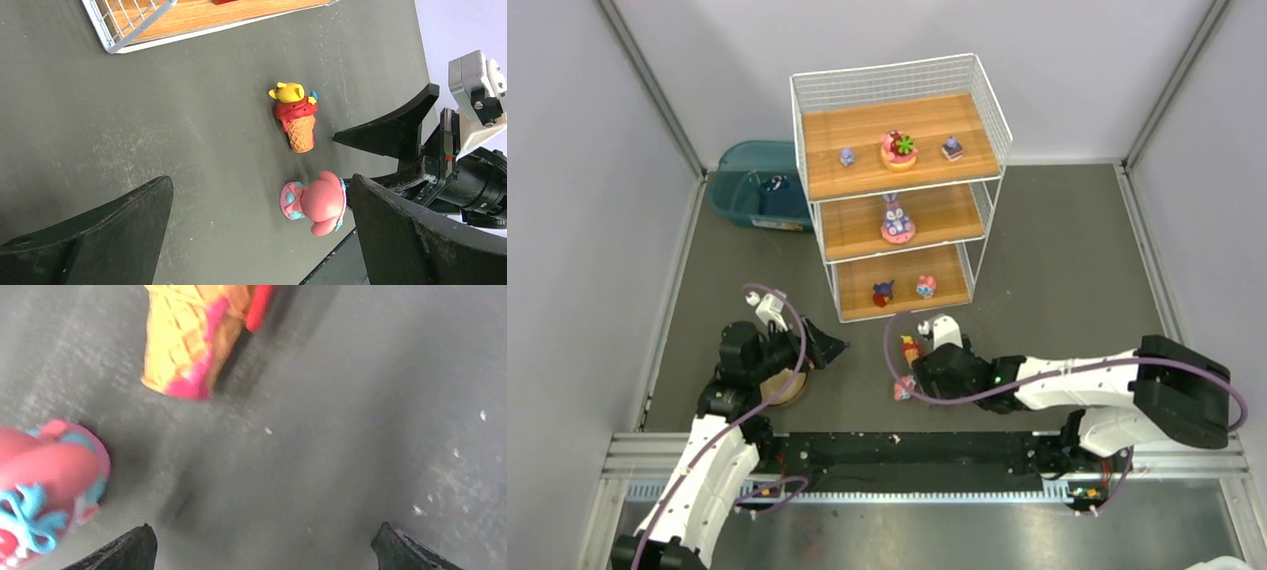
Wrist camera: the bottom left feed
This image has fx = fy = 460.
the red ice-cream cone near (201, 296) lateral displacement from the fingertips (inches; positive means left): 0.6
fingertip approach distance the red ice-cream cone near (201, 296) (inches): 1.2
